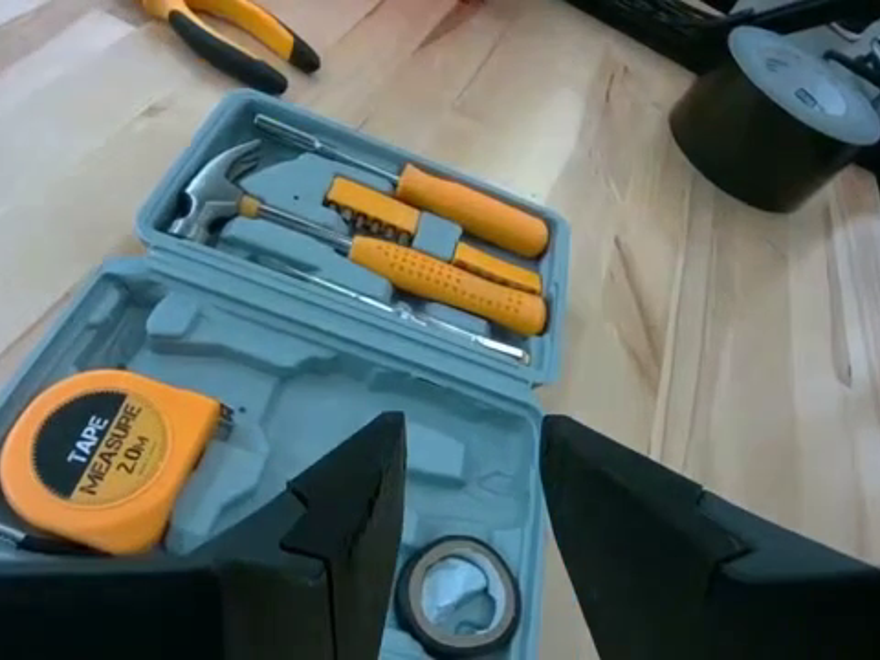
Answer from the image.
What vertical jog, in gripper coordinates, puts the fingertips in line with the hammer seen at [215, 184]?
2.7 cm up.
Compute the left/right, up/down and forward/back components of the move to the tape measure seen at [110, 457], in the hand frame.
11.7 cm left, 5.0 cm down, 7.5 cm forward.
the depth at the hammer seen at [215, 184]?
Approximately 28.0 cm.
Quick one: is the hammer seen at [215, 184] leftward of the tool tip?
Yes.
